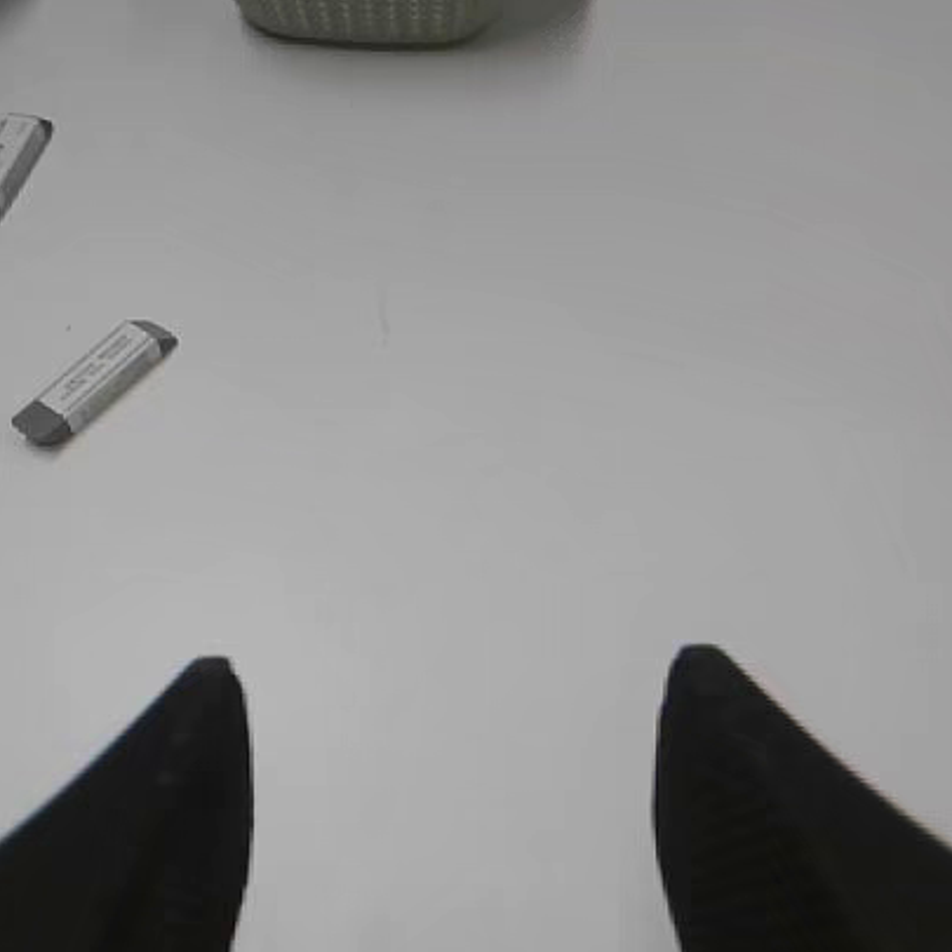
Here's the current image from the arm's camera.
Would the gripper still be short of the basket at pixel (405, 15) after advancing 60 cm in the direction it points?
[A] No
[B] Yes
A
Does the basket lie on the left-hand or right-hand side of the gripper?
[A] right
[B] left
B
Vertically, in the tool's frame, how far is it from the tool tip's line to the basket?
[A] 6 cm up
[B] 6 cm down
A
